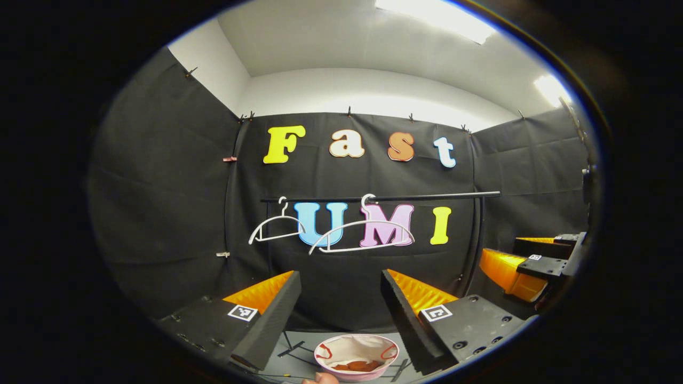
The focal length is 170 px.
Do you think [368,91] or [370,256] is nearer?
[370,256]

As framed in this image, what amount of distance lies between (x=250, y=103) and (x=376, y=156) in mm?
1730

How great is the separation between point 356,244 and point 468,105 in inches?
91.97

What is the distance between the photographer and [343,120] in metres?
1.154

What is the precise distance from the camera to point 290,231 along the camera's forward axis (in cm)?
102.9

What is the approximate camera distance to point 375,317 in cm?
94.4

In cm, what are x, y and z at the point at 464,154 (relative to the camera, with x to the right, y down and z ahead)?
(95.3, -36.7, 103.3)

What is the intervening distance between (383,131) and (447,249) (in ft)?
3.536

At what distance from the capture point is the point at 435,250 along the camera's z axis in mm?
1006

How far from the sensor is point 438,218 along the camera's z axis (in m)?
1.016

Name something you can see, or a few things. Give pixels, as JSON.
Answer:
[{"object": "orange-brown garment", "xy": [356, 366]}, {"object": "black rail", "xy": [428, 197]}, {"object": "round pink-rimmed laundry hamper", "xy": [326, 360]}]

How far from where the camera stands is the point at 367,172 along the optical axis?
3.550 feet

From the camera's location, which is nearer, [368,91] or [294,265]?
[294,265]

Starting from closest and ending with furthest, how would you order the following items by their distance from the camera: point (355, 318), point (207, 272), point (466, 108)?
point (207, 272) < point (355, 318) < point (466, 108)

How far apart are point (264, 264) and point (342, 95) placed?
1.933m

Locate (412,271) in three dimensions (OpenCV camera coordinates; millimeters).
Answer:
(485, 590, 993)

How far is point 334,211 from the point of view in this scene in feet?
3.450

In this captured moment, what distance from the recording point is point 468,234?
1.013 metres
